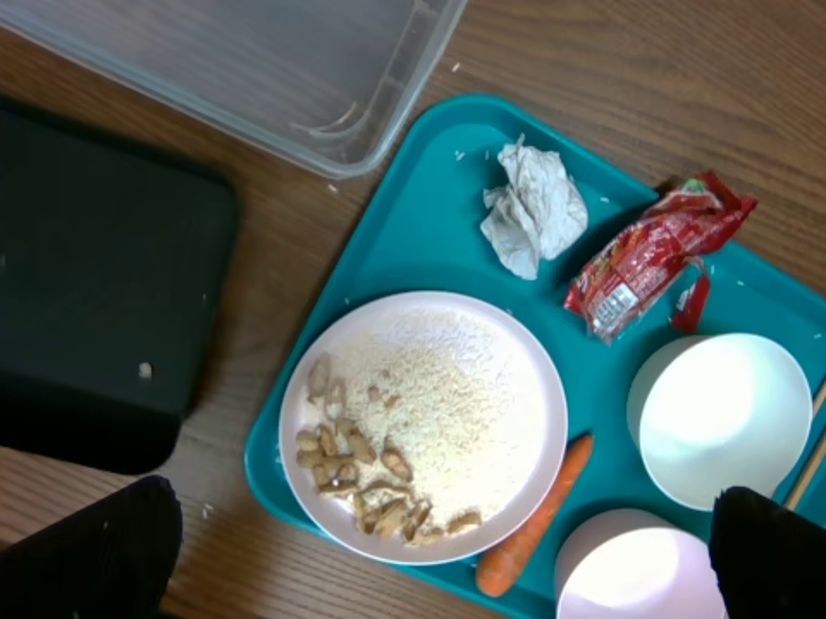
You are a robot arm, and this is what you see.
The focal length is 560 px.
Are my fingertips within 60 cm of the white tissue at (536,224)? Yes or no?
Yes
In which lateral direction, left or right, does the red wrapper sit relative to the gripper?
Relative to the gripper, the red wrapper is on the right.
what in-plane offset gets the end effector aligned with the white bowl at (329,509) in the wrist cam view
Before approaching the white bowl at (329,509), the arm must first move 7.7 cm to the left and 20.6 cm down.
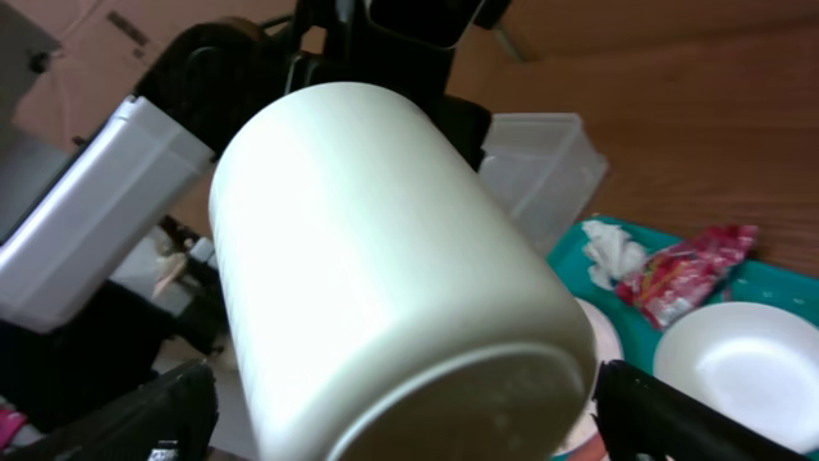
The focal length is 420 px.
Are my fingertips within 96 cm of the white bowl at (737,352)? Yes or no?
Yes
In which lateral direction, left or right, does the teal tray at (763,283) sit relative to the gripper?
Relative to the gripper, the teal tray is on the right.
